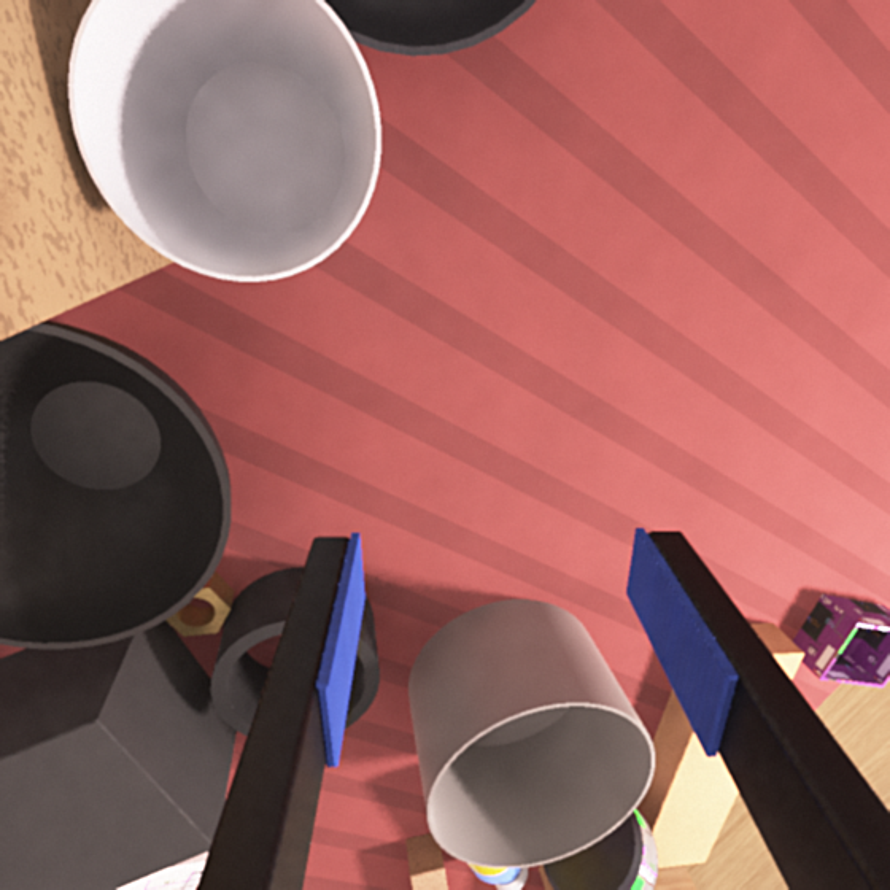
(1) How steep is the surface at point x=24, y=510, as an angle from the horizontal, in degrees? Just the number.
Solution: 48
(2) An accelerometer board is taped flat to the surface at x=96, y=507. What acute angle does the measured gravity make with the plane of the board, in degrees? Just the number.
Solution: 46
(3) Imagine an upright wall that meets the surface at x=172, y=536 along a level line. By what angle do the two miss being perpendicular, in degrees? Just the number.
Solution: 56
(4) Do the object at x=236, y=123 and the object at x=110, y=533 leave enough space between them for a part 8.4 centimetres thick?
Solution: No
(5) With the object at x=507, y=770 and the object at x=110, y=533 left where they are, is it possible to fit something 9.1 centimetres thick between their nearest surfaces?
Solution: Yes
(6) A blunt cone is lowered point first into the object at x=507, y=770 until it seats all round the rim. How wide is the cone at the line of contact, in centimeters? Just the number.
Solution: 13.5
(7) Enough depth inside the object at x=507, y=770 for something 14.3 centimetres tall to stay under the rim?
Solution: No
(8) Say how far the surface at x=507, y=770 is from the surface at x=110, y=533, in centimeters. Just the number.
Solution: 31.7
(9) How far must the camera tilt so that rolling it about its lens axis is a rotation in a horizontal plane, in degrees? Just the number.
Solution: 26
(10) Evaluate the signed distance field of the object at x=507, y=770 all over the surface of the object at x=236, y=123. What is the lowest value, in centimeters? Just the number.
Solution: 24.8
